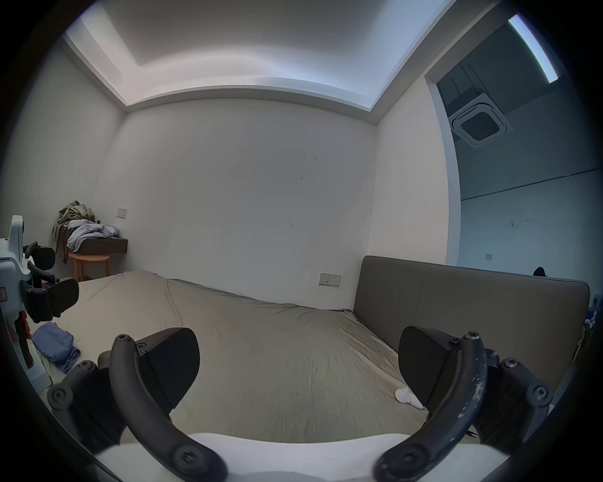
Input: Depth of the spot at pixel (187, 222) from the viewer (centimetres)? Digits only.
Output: 131
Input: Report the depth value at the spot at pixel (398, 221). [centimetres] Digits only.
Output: 108
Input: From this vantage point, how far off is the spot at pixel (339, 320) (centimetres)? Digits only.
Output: 119
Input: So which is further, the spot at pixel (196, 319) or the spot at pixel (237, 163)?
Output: spot at pixel (237, 163)
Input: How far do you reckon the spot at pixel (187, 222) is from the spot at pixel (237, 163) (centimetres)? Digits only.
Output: 65
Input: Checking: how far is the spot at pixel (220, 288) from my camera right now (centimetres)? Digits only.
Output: 134
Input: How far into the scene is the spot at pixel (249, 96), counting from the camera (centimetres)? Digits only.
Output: 136
